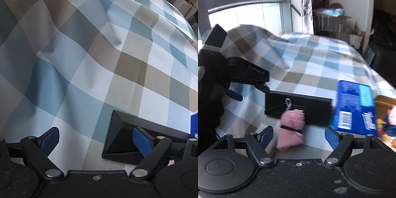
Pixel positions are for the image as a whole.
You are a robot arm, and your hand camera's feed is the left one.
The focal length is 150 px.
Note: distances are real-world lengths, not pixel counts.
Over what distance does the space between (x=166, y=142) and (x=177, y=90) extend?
0.780 ft

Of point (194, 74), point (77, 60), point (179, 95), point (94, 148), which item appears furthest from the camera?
point (194, 74)

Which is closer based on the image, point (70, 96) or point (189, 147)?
point (189, 147)

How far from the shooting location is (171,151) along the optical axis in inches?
3.44

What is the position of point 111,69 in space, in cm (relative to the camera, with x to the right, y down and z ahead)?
(2.3, -5.3, 26.0)

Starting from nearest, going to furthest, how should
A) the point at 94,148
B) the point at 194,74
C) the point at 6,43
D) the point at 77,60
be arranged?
the point at 6,43, the point at 94,148, the point at 77,60, the point at 194,74

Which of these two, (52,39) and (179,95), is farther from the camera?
(179,95)

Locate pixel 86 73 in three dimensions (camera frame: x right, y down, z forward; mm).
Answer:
(-20, -39, 228)

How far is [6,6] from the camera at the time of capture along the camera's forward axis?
0.11 m

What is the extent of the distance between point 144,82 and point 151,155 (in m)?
0.21

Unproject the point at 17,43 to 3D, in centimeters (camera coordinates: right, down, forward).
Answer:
(-9.1, -6.2, 13.8)

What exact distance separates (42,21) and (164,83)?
0.25 m

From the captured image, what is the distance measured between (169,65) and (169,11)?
33.9 centimetres

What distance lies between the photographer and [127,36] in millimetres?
297

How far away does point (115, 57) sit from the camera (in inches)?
10.80

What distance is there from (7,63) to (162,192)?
0.17 metres

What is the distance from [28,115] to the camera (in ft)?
0.56

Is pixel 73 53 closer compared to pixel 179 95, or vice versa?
pixel 73 53

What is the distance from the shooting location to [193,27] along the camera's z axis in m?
0.82

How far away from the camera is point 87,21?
0.787 feet

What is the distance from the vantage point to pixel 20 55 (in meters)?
0.15

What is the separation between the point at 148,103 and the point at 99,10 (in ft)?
0.65

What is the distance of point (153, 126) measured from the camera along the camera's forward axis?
0.617 feet
